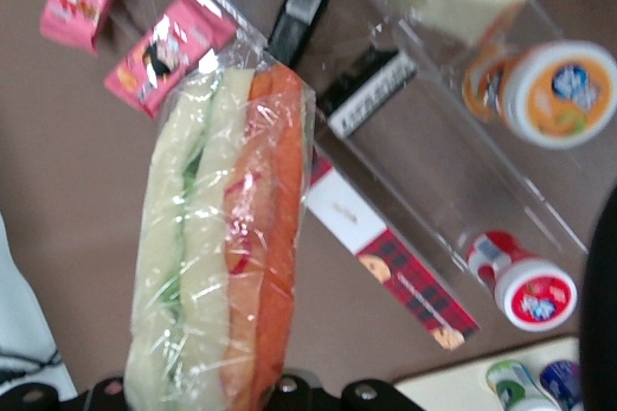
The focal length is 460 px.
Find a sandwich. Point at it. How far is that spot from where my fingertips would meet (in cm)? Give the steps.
Where the fingertips would meet: pixel (218, 345), depth ≈ 15.5 cm
Sandwich: pixel (218, 258), depth ≈ 10.8 cm
Forward = object depth - fingertip depth = 10.8 - 15.5 = -4.7 cm
Right of the fingertips ≈ 0.3 cm
Down from the fingertips ≈ -3.7 cm
Straight-line distance = √(forward² + right² + down²) = √((-4.7)² + 0.3² + (-3.7)²) = 6.0 cm
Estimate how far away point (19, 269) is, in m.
0.58
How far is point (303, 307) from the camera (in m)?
0.56
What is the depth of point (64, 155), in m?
0.52
